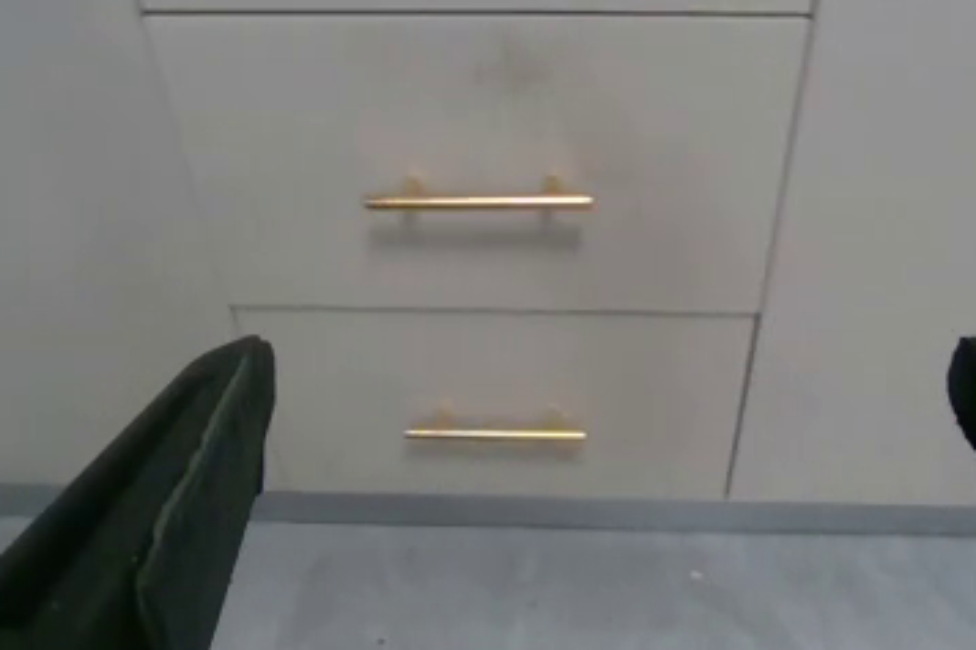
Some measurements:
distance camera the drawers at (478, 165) Somewhere near 62cm.
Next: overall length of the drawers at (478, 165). 40cm or so.
